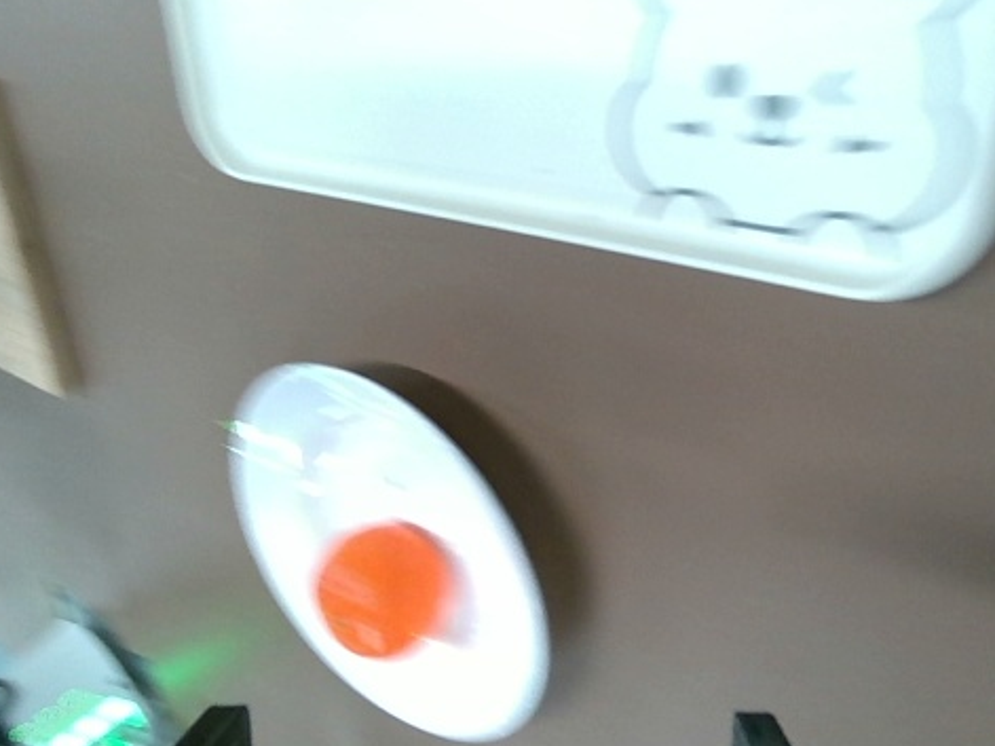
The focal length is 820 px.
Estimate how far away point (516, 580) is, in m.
0.378
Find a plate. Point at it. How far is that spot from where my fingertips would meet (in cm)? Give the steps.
Where the fingertips would meet: at (498, 730), depth ≈ 16.4 cm
Plate: at (489, 687), depth ≈ 41.8 cm
Forward = object depth − fingertip depth = 41.8 − 16.4 = 25.4 cm
Right of the fingertips ≈ -2.2 cm
Down from the fingertips ≈ 7.1 cm
Straight-line distance = √(forward² + right² + down²) = √(25.4² + (-2.2)² + 7.1²) = 26.5 cm
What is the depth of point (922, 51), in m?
0.227
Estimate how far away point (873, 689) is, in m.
0.319
